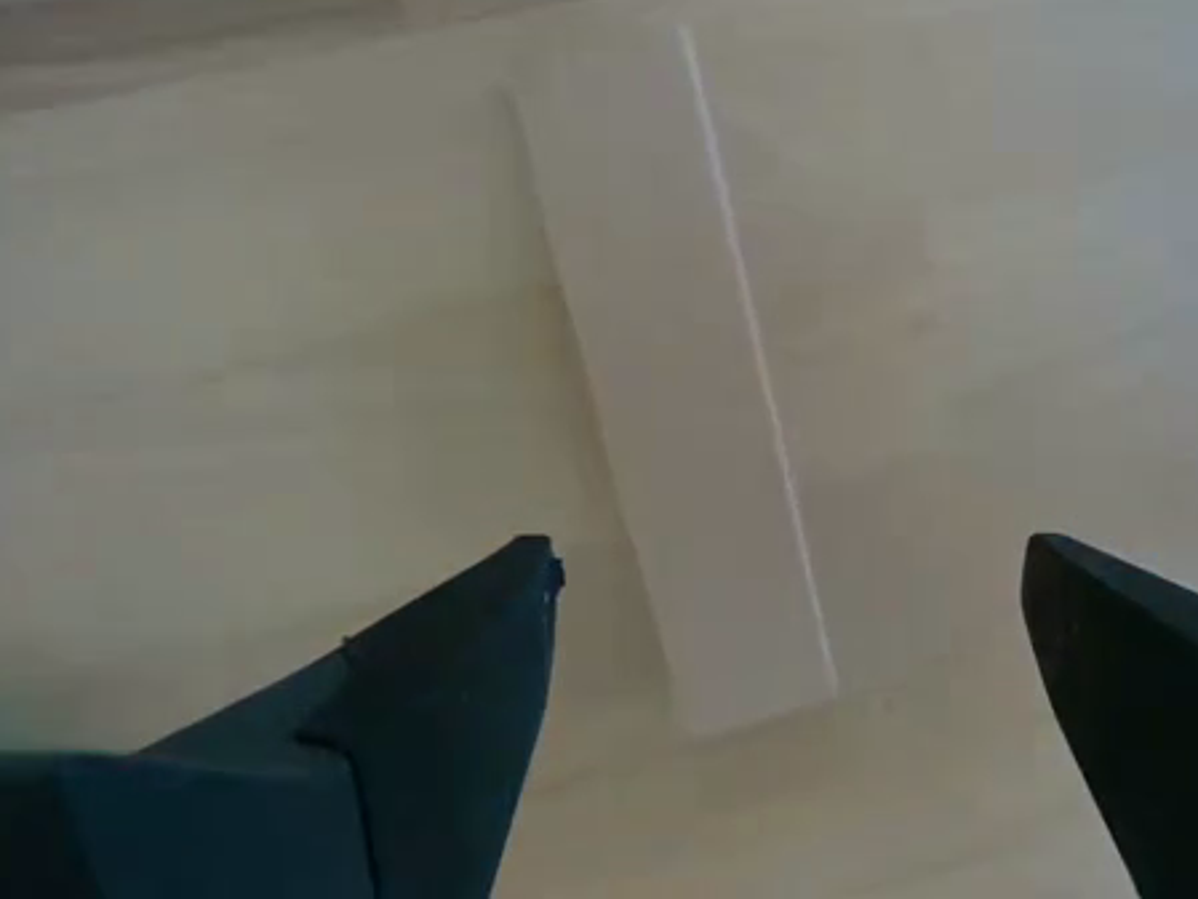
Judging by the image, how wide do you think the long tan block at pixel (673,377) is? A rough figure will do. approximately 0.03 m
How far away does the long tan block at pixel (673,377) sit from the point where this was shot? A rough figure will do. approximately 0.16 m
Need to know how long the long tan block at pixel (673,377) is before moving on. A rough figure will do. approximately 0.13 m
